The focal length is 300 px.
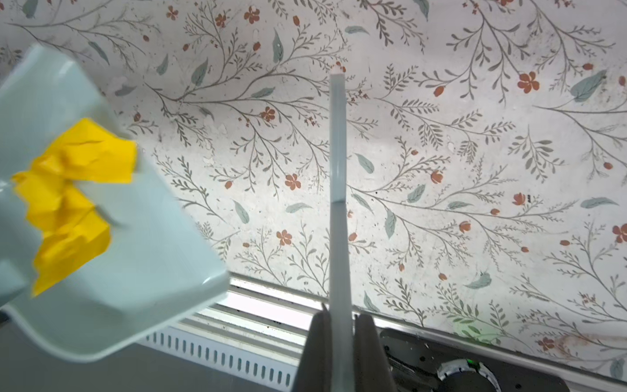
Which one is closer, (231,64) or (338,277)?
(338,277)

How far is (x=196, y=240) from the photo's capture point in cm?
16.0

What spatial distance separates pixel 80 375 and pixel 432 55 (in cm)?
62.9

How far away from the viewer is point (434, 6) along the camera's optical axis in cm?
25.1

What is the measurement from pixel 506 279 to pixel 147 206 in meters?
0.322

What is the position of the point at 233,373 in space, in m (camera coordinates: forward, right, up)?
(0.420, -0.100, -0.212)

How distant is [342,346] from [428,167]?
241mm

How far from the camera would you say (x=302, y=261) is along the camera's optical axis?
0.354 m

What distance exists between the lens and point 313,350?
8.0cm

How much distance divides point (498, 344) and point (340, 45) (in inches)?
13.38

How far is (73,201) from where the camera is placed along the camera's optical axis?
0.542 ft

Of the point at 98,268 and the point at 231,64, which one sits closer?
the point at 98,268

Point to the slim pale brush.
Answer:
(337, 162)

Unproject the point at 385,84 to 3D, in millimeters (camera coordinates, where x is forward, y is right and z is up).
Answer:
(280, 72, 105)

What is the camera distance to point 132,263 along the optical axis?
17.9 centimetres

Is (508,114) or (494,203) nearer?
(508,114)

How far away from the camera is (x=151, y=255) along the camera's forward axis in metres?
0.173

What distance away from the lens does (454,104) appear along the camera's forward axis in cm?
26.7
